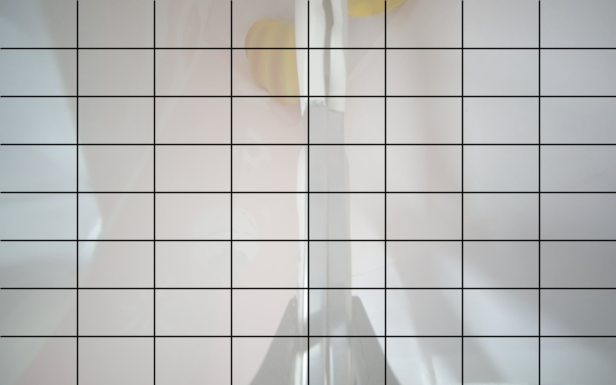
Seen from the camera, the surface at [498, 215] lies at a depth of 12 cm.
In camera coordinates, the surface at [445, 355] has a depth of 14 cm.
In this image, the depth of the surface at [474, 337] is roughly 13 cm.
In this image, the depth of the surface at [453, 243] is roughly 14 cm.
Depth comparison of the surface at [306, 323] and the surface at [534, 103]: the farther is the surface at [534, 103].
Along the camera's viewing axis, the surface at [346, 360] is 7 cm out.
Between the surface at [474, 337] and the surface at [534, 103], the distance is 13 cm.
